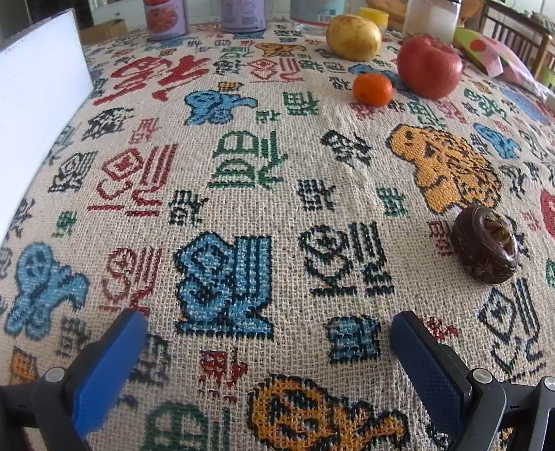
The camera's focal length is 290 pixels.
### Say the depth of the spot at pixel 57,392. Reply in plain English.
The estimated depth of the spot at pixel 57,392 from the camera is 0.050 meters.

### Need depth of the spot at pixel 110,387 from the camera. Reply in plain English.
The depth of the spot at pixel 110,387 is 0.069 meters.

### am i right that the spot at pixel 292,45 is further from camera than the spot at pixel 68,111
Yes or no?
Yes

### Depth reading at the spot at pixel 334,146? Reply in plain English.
The distance between the lens and the spot at pixel 334,146 is 0.180 meters.

